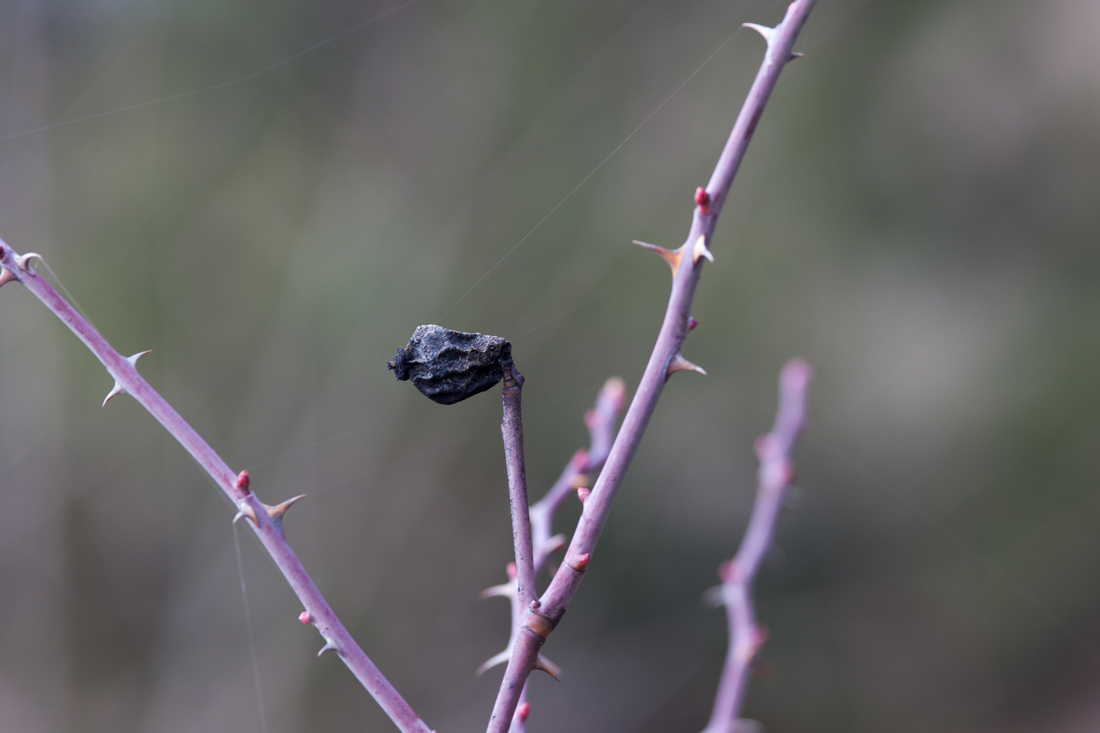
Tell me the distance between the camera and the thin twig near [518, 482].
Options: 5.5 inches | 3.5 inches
3.5 inches
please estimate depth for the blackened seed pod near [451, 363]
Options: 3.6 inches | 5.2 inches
3.6 inches
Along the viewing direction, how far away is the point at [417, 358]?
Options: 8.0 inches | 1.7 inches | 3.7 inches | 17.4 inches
3.7 inches
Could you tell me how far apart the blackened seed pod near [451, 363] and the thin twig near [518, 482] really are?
0.6 inches
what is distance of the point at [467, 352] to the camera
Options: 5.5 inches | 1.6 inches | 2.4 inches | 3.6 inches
3.6 inches
